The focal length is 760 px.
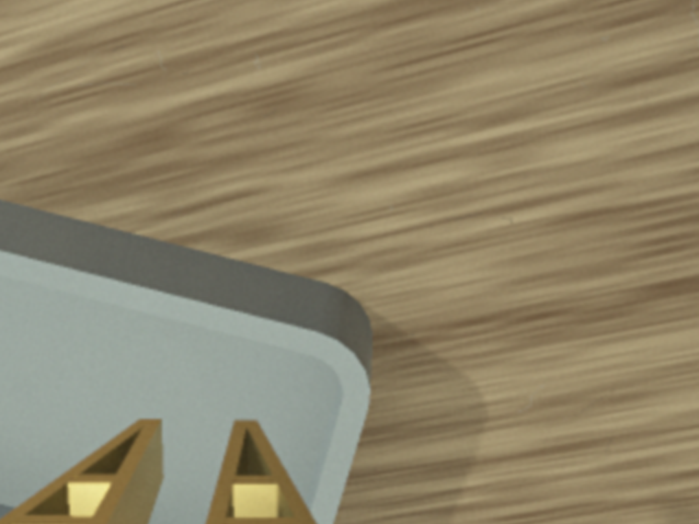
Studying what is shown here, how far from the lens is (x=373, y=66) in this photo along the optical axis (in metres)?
0.222

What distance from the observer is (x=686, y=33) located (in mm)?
214

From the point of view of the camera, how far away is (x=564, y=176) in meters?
0.233

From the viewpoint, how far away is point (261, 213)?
0.796 feet
